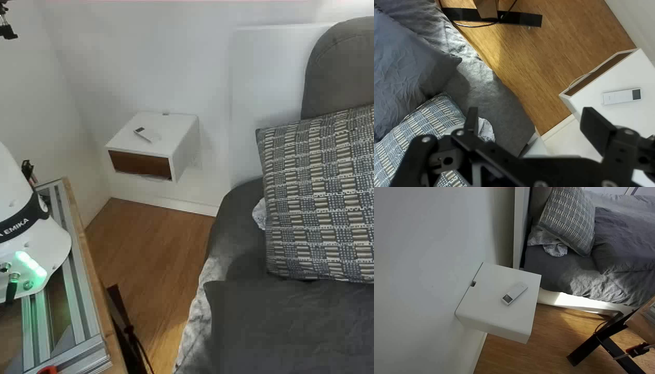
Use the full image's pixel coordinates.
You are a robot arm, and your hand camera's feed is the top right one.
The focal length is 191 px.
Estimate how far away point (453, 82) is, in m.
0.860
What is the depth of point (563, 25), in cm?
124.8
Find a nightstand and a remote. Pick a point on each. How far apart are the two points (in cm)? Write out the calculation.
Nightstand: pixel (651, 78), depth ≈ 66.2 cm
Remote: pixel (619, 96), depth ≈ 66.3 cm
Gap across the image ≈ 12.7 cm
Depth gap = 66.3 − 66.2 = 0.1 cm
Distance = √(gap across the image² + depth gap²) = √(12.7² + 0.1²) = 12.7 cm
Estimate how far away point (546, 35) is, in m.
1.263
